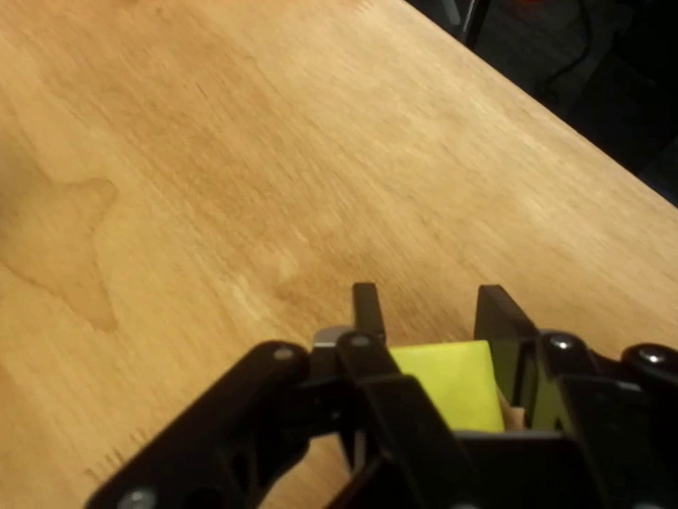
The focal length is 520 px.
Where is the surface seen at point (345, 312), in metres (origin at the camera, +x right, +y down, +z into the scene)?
(0.002, 0.021, 0.189)

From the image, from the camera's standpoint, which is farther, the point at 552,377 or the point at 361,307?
the point at 361,307

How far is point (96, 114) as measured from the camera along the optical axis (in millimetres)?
222

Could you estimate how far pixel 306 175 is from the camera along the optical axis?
0.210m

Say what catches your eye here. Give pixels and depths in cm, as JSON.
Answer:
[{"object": "yellow block", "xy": [455, 382], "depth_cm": 15.2}]

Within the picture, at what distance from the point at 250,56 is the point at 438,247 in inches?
4.75

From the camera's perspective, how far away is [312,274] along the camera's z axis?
0.638ft

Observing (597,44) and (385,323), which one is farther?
(597,44)

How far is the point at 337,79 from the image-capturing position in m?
0.226

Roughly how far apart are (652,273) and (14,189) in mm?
250

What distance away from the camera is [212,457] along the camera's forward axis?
0.286 feet

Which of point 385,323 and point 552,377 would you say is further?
point 385,323

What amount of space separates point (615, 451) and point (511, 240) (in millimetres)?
124

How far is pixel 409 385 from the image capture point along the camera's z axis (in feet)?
0.329

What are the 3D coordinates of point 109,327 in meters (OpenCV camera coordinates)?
(-0.084, 0.027, 0.189)

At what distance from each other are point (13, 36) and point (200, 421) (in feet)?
0.756

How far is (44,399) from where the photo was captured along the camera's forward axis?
0.591 feet

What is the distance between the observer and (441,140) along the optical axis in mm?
214
